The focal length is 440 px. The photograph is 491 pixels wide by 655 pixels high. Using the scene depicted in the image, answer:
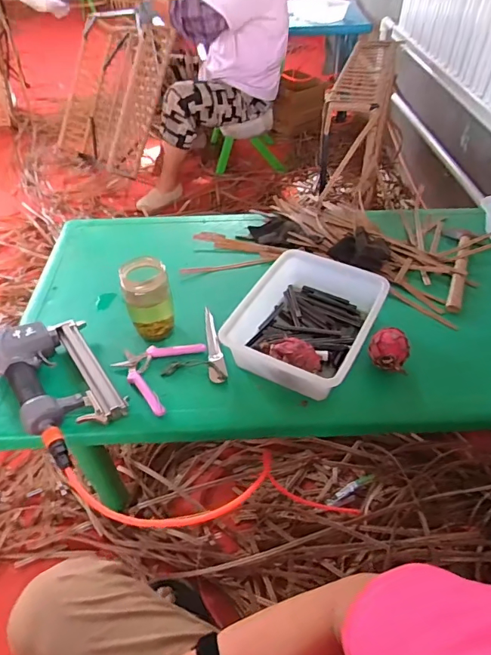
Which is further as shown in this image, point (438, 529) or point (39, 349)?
point (438, 529)

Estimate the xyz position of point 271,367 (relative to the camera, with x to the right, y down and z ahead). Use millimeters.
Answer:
(41, 61, 688)

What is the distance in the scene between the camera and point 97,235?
40.76 inches

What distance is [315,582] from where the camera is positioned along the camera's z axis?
3.121 feet

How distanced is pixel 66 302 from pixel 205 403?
1.225 feet

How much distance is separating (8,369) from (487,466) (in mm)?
1112

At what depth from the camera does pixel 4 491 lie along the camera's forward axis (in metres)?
1.098

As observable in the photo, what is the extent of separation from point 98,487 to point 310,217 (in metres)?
0.785

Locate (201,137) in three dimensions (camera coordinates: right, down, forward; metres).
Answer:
(-0.263, -1.135, 2.658)

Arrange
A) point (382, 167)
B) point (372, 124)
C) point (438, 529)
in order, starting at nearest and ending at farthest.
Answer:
1. point (438, 529)
2. point (372, 124)
3. point (382, 167)

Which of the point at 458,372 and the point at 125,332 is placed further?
the point at 458,372

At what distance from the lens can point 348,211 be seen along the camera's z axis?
109.6cm

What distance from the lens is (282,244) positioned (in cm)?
99.3

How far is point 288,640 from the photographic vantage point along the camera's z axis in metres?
0.376

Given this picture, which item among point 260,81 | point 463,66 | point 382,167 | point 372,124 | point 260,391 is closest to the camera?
point 260,391

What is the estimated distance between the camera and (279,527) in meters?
1.027

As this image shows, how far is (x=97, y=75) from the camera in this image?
92.79 inches

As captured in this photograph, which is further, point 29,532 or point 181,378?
point 29,532

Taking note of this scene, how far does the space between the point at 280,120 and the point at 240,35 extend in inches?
30.90

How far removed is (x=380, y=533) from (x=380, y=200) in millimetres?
1570

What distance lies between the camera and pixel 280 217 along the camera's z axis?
1068 mm

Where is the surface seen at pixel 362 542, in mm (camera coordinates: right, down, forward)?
(260, 479, 981)

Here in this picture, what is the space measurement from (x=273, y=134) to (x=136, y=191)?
3.307 ft
